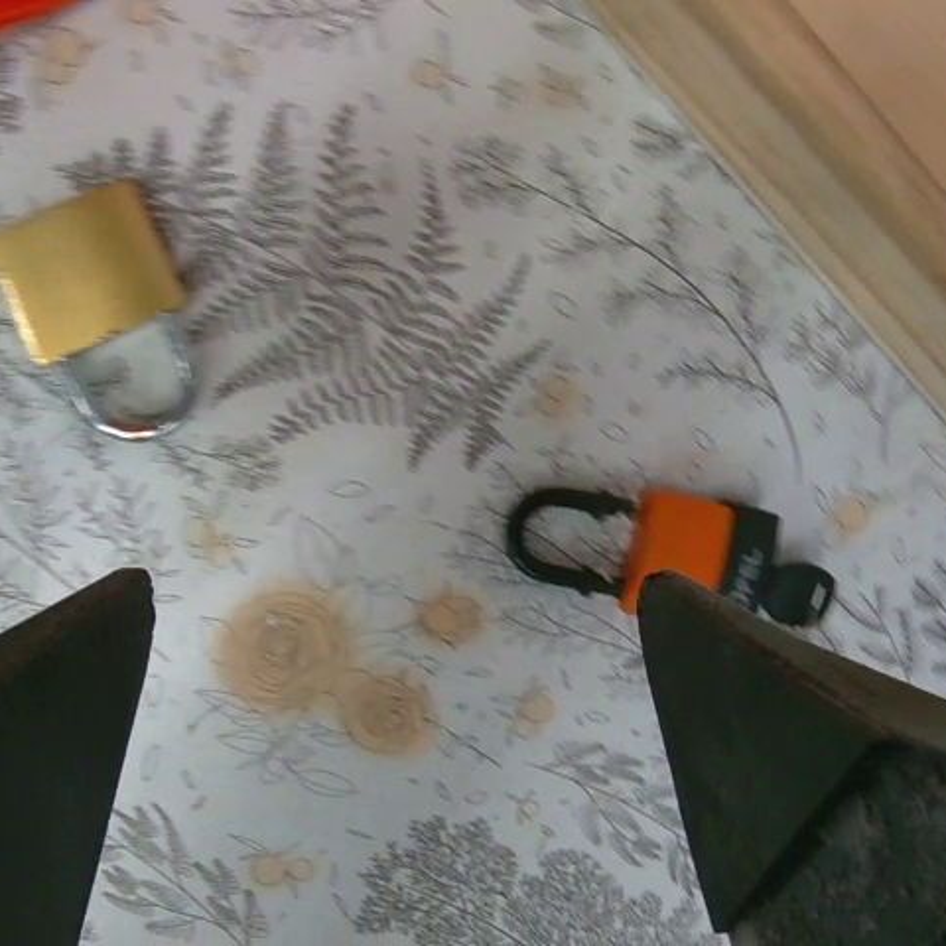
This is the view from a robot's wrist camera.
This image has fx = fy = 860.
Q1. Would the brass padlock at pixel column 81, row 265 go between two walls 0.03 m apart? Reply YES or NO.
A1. NO

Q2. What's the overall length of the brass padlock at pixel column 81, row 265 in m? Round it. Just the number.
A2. 0.07

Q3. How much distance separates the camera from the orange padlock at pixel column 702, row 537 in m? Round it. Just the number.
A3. 0.27

